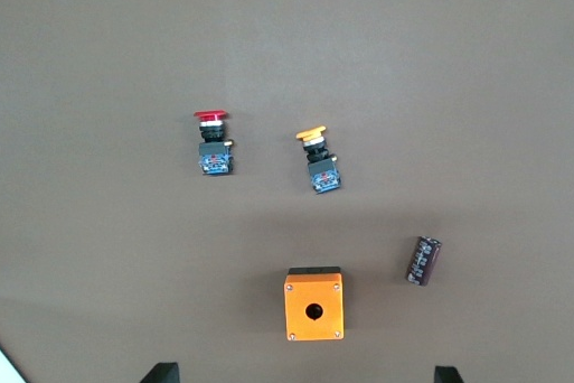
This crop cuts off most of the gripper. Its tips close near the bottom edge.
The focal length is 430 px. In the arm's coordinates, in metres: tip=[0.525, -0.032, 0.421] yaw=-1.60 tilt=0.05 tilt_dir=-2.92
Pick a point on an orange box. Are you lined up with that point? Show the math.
Orange box: at (312, 289)
Where the gripper would land: (324, 211)
Error right in the picture ≈ -0.015 m
Error up in the picture ≈ -0.089 m
Picture right, in the arm's axes = (cos(yaw), sin(yaw)) = (cos(-1.60), sin(-1.60)) = (-0.029, -1.000)
Picture up, in the arm's axes = (-sin(yaw), cos(yaw)) = (1.000, -0.029)
Move = error right × picture right + error up × picture up = -0.015 × (-0.029, -1.000) + (-0.089) × (1.000, -0.029) = (-0.089, 0.018) m
New position = tip + move = (0.525, -0.032) + (-0.089, 0.018) = (0.436, -0.014) m
Distance to move = √((-0.089)² + 0.018²) = 0.091 m
Lined up (within 0.02 m)? 0.091 ≥ 0.02, so no
